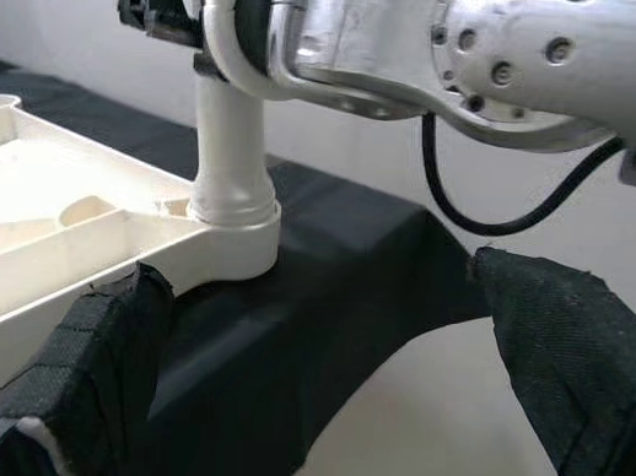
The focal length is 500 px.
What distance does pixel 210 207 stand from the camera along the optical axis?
0.29 meters

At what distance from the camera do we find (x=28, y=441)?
0.191ft

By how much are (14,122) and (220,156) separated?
29.0 centimetres

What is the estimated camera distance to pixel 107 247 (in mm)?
282

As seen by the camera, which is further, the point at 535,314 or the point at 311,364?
the point at 311,364

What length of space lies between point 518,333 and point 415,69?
9.4 centimetres

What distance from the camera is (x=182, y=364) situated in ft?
0.75

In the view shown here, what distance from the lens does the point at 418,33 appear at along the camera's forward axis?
152 mm

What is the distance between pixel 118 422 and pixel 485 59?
0.413ft

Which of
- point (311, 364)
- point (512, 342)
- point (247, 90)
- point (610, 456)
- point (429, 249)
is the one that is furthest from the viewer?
point (429, 249)

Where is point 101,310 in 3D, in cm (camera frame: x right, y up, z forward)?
(-3.5, -1.2, 7.7)

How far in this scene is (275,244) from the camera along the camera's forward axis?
1.042 feet

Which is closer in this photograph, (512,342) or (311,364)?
(512,342)

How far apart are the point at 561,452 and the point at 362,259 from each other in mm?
267

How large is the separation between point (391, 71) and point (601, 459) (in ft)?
0.40

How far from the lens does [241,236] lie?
0.29 metres

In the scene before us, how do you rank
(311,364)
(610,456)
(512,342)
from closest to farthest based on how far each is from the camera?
(610,456) < (512,342) < (311,364)

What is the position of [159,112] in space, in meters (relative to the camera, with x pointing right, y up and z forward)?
(-0.202, 0.158, 0.611)

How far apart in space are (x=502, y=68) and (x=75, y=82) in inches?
27.24

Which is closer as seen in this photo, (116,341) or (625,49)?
(116,341)

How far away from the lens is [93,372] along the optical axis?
0.07 metres

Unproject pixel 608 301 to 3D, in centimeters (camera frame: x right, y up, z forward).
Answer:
(4.5, -1.0, 7.9)

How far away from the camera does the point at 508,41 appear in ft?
0.43
